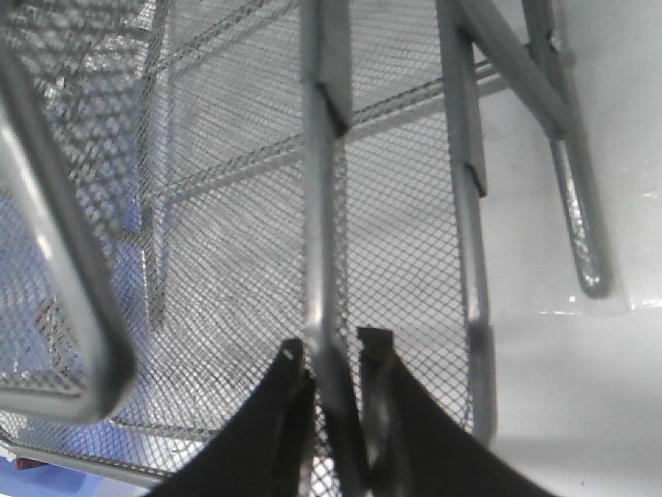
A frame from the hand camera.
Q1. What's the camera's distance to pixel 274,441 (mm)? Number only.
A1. 74

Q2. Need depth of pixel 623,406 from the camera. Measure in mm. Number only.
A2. 170

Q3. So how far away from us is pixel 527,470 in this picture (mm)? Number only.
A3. 186

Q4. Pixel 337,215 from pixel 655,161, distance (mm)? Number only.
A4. 139

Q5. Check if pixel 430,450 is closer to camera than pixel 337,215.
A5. yes

